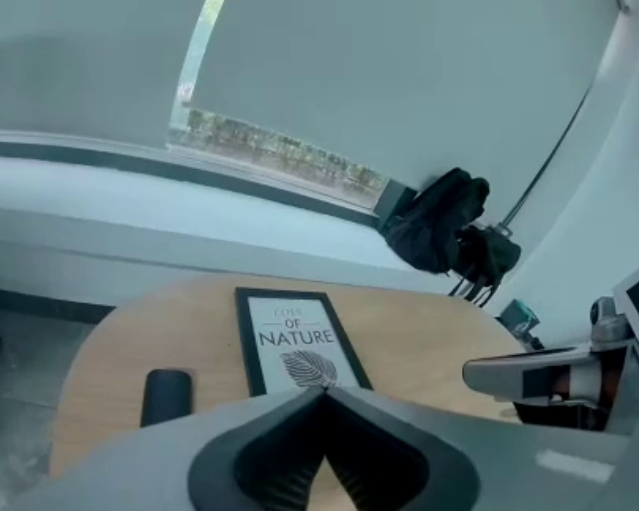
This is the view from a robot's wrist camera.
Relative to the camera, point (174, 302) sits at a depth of twenty-seven centimetres.
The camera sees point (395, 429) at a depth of six centimetres.
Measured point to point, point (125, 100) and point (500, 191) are one hundred sixty-four centimetres apart.
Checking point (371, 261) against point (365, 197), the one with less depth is point (371, 261).
